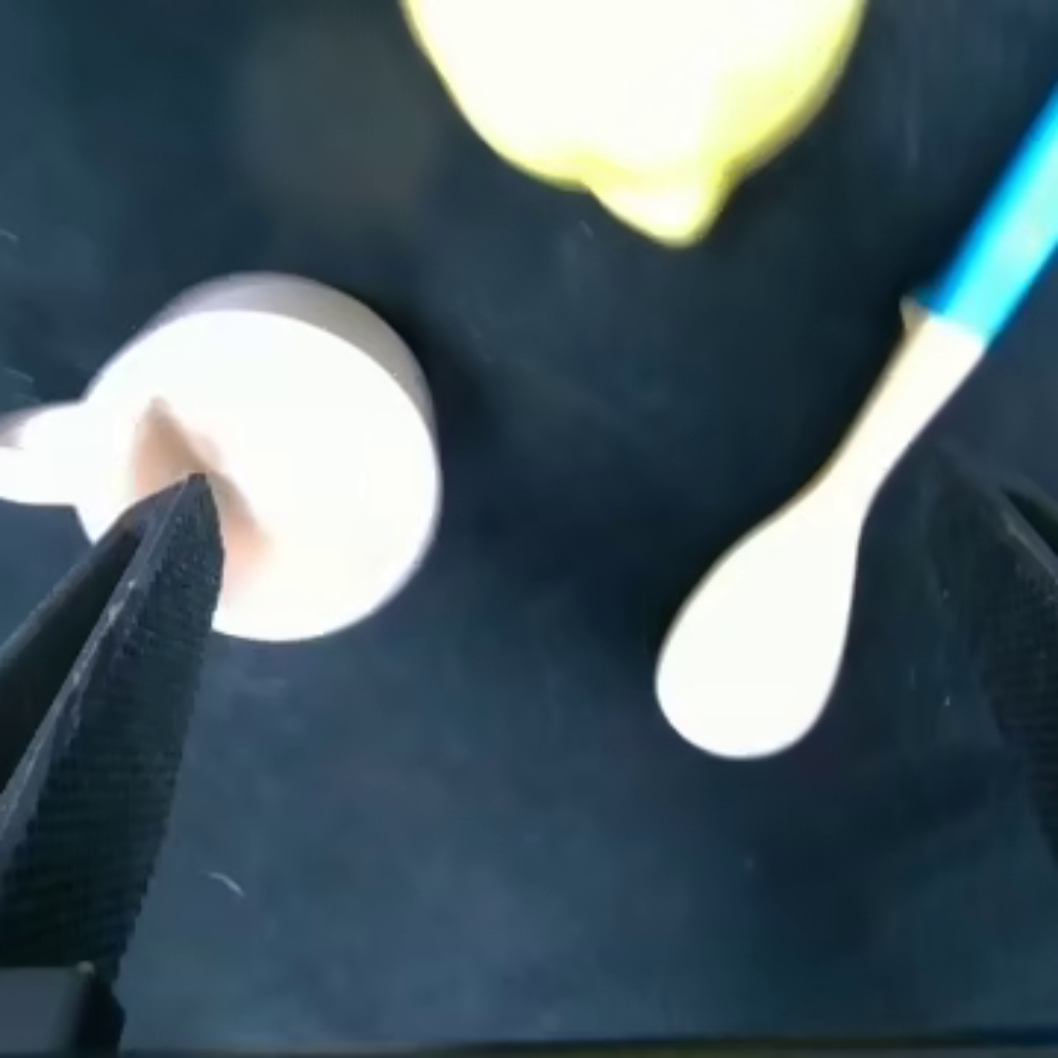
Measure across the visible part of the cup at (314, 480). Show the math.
Real span: about 5.7 cm
Edges: (109, 361), (429, 548)
Apparent span = sqrt((429 - 109)^2 + (548 - 361)^2) = 371 px
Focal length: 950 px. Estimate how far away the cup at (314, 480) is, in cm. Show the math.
Distance = focal length * real span / apparent span = 950 * 5.7 / 371 = 14.6 cm
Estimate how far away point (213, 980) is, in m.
0.246
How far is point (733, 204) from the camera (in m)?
0.175
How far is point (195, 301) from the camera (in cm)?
16.2
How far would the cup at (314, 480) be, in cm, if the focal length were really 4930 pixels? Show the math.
Distance = focal length * real span / apparent span = 4930 * 5.7 / 371 = 75.7 cm
